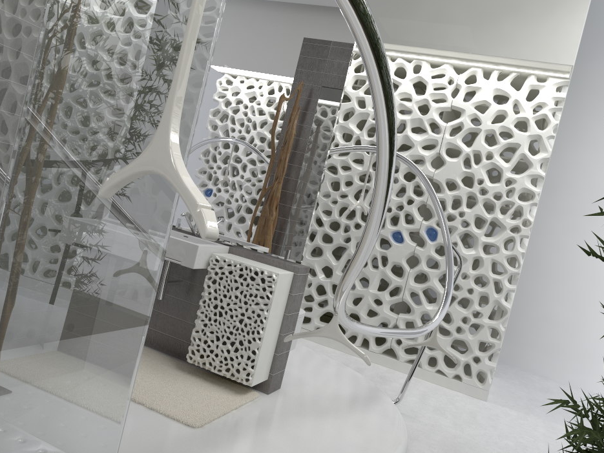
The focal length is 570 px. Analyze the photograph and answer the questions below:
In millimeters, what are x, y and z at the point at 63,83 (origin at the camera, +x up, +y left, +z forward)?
(404, 674, 1604)

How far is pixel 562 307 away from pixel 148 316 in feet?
21.1

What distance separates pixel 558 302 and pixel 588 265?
58 centimetres

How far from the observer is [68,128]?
1.66 m

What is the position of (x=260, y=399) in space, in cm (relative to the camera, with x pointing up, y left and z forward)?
(-108, 26, 358)

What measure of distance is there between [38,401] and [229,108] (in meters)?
2.66

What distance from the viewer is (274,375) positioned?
12.2 ft

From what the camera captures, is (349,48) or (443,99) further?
(443,99)

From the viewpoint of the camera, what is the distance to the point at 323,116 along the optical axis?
3793mm

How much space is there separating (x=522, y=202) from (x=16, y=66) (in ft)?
15.9

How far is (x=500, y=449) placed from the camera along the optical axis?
4239 millimetres

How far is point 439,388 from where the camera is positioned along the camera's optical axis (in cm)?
550

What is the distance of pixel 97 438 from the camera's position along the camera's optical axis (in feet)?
7.05

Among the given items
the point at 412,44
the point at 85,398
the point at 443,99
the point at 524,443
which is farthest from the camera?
the point at 443,99

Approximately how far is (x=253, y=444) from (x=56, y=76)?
2082 mm

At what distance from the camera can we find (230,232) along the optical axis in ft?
13.1

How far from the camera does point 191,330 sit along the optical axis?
393 centimetres

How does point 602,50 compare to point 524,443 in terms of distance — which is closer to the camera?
point 524,443

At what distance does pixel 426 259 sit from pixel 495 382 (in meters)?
1.74

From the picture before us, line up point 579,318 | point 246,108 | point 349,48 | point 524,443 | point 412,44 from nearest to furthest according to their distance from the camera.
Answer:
1. point 349,48
2. point 246,108
3. point 524,443
4. point 412,44
5. point 579,318

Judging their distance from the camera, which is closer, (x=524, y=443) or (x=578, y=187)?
(x=524, y=443)

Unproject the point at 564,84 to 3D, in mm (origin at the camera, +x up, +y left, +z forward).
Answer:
(1332, -2456, 5389)

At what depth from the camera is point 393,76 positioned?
595 cm
